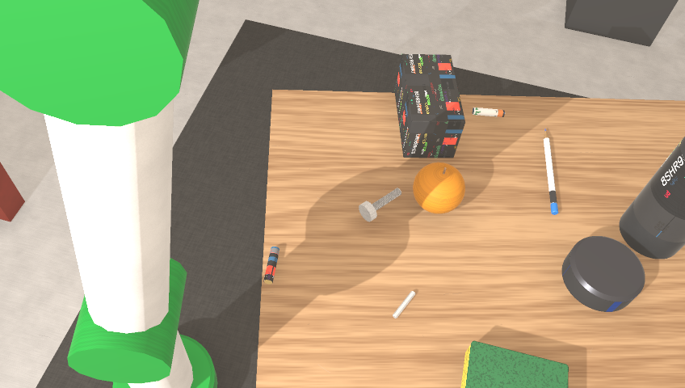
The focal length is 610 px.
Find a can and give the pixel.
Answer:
[603, 273]

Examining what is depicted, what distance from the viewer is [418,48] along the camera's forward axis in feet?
6.700

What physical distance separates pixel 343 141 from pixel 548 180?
0.274 metres

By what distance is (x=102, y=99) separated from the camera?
220mm

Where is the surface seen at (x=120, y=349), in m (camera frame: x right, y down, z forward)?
(-0.152, 0.107, 0.416)

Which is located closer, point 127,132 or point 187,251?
point 127,132

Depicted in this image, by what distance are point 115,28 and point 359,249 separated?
1.797ft

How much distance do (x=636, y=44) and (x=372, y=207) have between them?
1798 millimetres

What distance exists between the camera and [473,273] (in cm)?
71.2

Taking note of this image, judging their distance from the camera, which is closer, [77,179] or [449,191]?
[77,179]

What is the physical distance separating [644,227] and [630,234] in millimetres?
27

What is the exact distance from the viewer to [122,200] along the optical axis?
295 mm

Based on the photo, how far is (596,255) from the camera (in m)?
0.695

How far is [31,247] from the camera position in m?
1.511

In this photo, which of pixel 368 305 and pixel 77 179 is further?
pixel 368 305

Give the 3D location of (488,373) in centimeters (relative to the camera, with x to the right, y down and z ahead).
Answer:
(14.7, 18.0, 61.0)

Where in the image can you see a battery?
(271, 265)

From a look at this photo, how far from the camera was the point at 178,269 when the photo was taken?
475 mm

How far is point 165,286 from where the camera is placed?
1.340 ft
